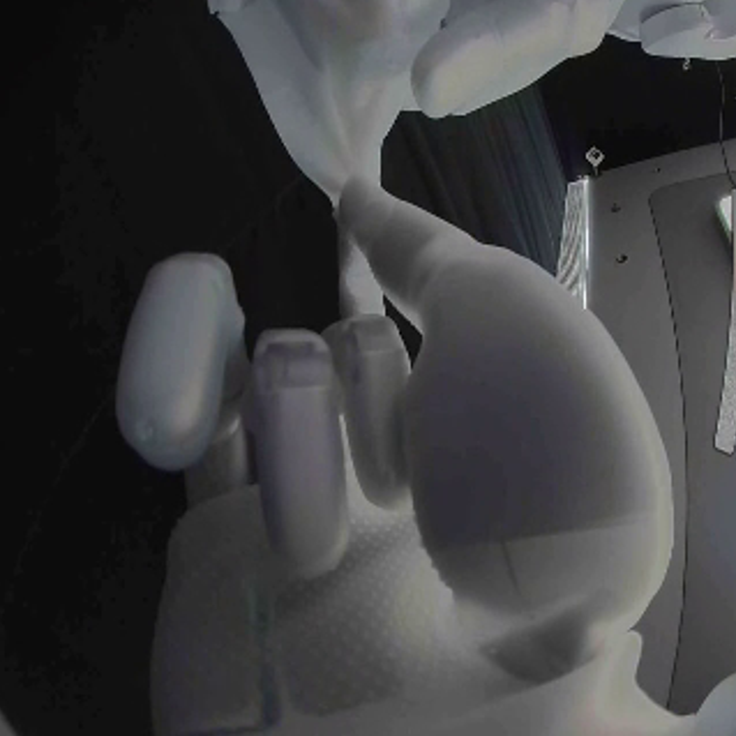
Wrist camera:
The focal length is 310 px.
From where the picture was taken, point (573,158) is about 82.4in away.
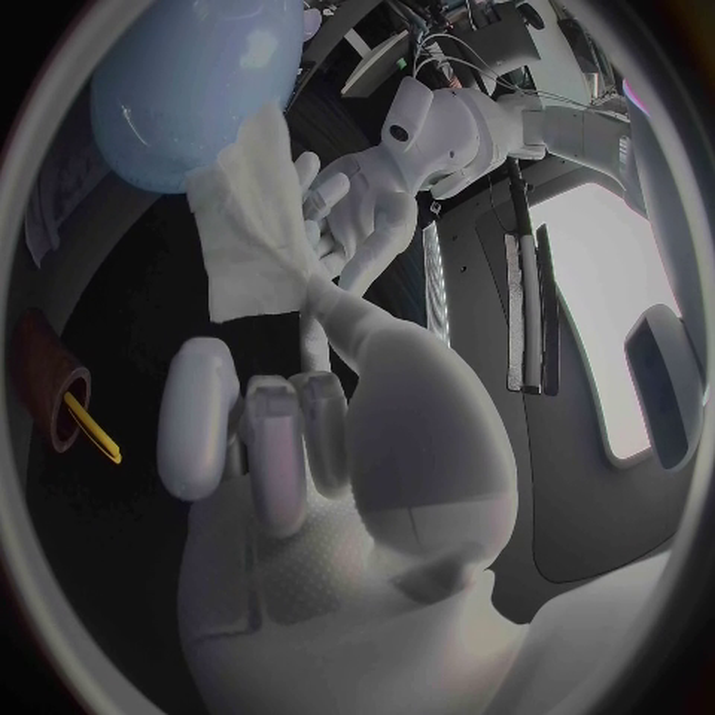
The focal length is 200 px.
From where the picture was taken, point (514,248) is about 16.9in away.
